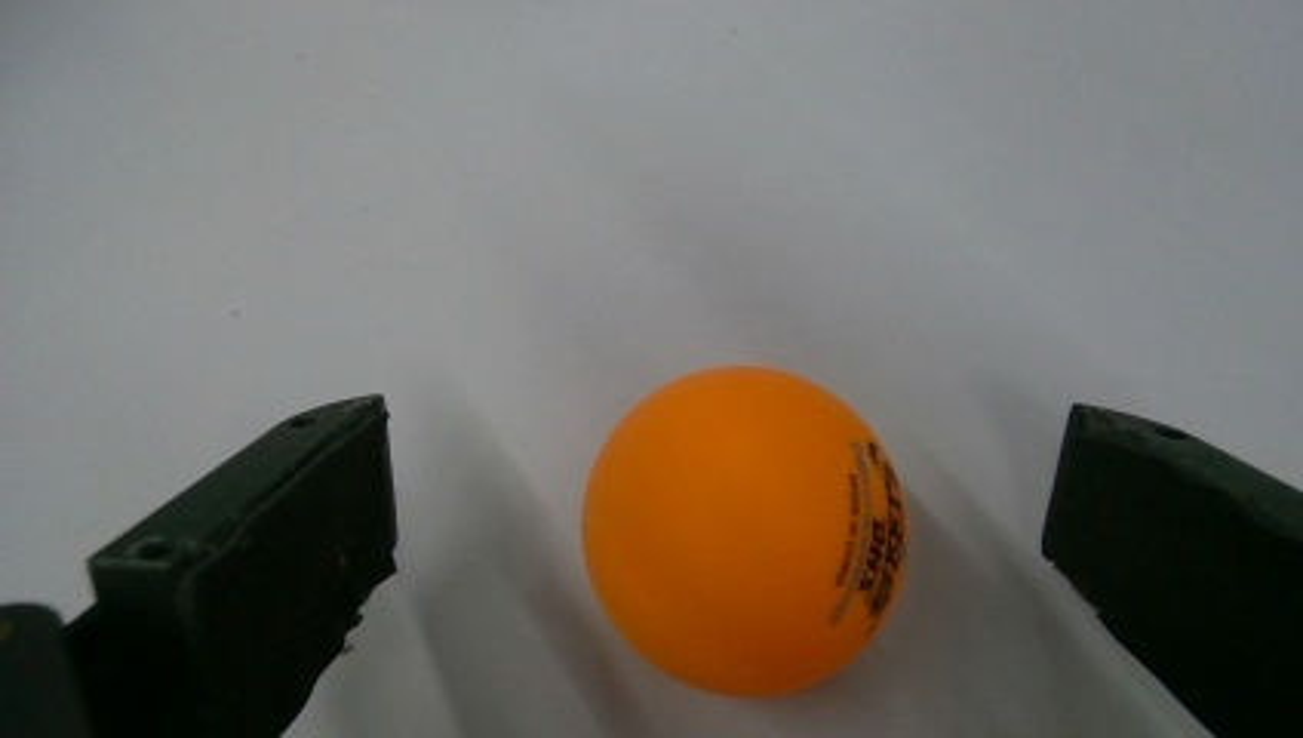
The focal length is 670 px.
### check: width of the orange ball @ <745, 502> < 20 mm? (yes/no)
no

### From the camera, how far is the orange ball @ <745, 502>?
70 mm

